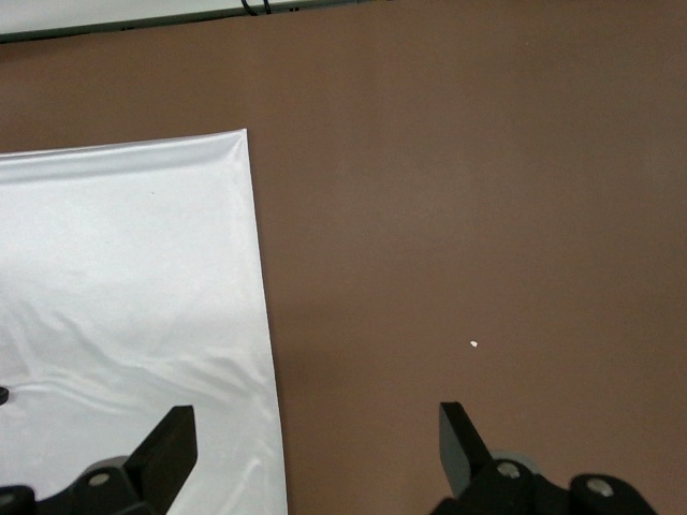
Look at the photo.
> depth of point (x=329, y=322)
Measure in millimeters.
about 621 mm
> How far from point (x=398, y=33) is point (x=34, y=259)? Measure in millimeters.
about 637 mm
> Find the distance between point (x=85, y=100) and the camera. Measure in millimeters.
about 611 mm
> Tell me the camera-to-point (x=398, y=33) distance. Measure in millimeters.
about 614 mm
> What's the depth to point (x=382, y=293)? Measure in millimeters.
about 621 mm
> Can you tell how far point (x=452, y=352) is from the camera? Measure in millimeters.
about 624 mm
